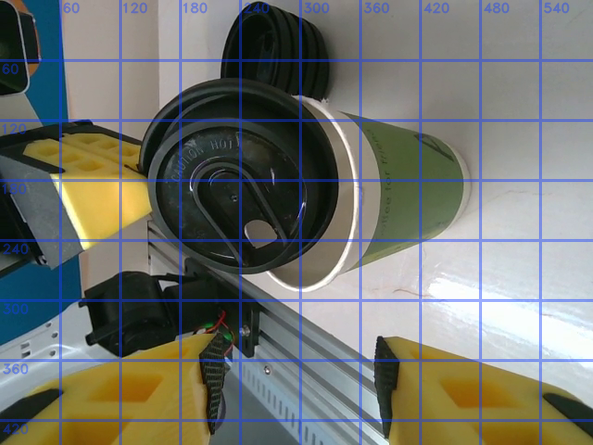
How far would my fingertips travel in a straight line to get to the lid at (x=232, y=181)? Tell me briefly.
Roughly 6.9 cm.

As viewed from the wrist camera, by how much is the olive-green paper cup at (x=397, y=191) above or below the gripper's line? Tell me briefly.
Offset is 1.7 cm up.

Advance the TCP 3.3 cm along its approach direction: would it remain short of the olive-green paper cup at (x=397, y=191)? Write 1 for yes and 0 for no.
1

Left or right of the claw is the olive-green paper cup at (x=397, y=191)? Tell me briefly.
That's right.

